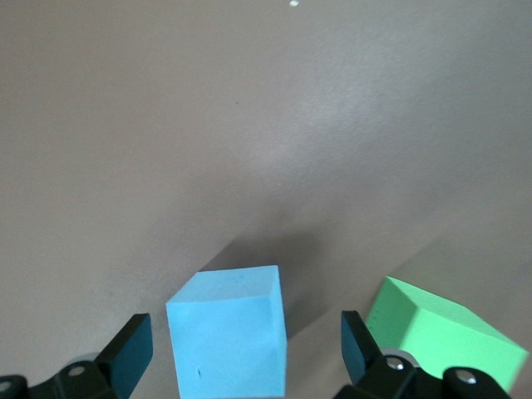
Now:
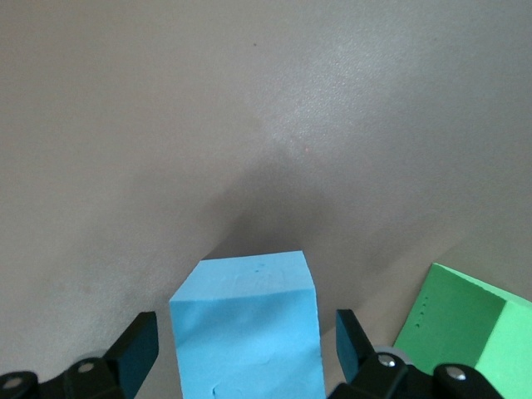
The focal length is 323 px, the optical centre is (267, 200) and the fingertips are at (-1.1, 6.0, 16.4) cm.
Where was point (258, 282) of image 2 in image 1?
[233, 290]
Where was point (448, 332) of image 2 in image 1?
[386, 332]
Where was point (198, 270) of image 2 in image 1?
[193, 280]
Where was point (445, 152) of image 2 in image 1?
[394, 185]
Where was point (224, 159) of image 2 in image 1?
[216, 192]
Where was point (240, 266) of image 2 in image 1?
[225, 277]
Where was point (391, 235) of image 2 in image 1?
[350, 253]
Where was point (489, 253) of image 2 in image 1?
[433, 269]
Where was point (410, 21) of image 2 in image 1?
[361, 80]
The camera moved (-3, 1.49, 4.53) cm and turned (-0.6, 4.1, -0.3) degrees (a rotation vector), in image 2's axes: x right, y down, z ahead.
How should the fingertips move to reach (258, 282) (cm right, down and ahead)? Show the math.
Match in image 1: (233, 290)
Lens distortion: small
With the camera's turn undone = (233, 290) rotated by (0.6, -4.1, 0.3) degrees = (209, 287)
Parallax in x = 209 - 258 = -49 px
Pixels from centre = 209 - 267 = -58 px
Depth = (focal length * move right - pixels from centre * move ahead) / parallax = (323 * (-3) - (-58) * 4.53) / (-49) = (-969 - (-262.74)) / (-49) = -706.26 / (-49) = 14.4 cm
Right of the camera = (x - centre x) * depth / focal length = (258 - 267) * 14.4 / 323 = -0.4 cm
Down from the camera = (y - centre y) * depth / focal length = (282 - 200) * 14.4 / 323 = 3.7 cm
From the fingertips = (right, down, depth) - fingertips = (-0.4, 3.7, 14.4) - (-1.1, 6.0, 16.4) = (0.7, -2.3, -2.0) cm
Would closing now pinch that exact spot? no
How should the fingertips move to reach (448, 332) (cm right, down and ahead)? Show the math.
Match in image 1: (386, 332)
Lens distortion: small
With the camera's turn undone = (386, 332) rotated by (0.6, -4.1, 0.3) degrees = (359, 326)
Parallax in x = 359 - 448 = -89 px
Pixels from centre = 359 - 267 = 92 px
Depth = (focal length * move right - pixels from centre * move ahead) / parallax = (323 * (-3) - 92 * 4.53) / (-89) = (-969 - 416.76) / (-89) = -1385.76 / (-89) = 15.6 cm
Right of the camera = (x - centre x) * depth / focal length = (448 - 267) * 15.6 / 323 = 8.7 cm
Down from the camera = (y - centre y) * depth / focal length = (332 - 200) * 15.6 / 323 = 6.4 cm
From the fingertips = (right, down, depth) - fingertips = (8.7, 6.4, 15.6) - (-1.1, 6.0, 16.4) = (9.8, 0.4, -0.8) cm
Would closing now pinch that exact spot? no
